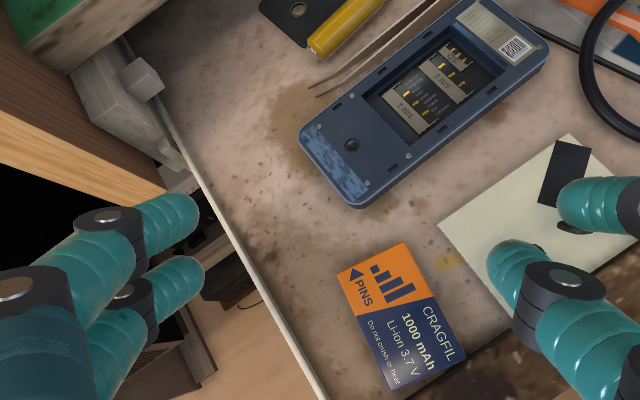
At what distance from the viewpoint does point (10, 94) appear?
136 millimetres

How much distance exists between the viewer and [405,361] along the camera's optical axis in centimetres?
15.7

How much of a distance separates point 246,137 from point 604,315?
0.566ft

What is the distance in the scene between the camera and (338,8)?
21.6 cm

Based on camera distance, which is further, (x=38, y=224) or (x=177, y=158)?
(x=38, y=224)

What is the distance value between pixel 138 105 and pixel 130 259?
0.135 meters

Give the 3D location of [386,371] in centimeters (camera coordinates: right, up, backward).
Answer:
(2.7, -7.0, -15.8)

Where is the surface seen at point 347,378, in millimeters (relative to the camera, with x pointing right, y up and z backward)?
(12, -77, -165)

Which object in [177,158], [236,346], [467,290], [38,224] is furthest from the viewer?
[236,346]

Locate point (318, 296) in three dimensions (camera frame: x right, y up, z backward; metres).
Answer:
(-0.001, -0.045, -0.178)

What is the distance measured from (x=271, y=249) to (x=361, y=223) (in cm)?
4.6

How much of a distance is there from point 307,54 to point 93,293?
17.3cm

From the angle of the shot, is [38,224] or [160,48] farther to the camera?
[38,224]

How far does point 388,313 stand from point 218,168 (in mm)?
116

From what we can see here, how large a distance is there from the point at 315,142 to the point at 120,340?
11.9 centimetres

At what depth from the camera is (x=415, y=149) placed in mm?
173

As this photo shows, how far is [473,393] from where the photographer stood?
14.6cm

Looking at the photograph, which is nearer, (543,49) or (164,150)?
(543,49)

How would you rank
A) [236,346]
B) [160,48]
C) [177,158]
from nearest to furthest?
[177,158], [160,48], [236,346]

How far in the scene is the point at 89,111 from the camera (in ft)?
0.588

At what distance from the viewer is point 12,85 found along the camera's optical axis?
140 millimetres

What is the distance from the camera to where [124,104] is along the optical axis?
0.603 ft

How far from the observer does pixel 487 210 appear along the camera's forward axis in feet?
0.550
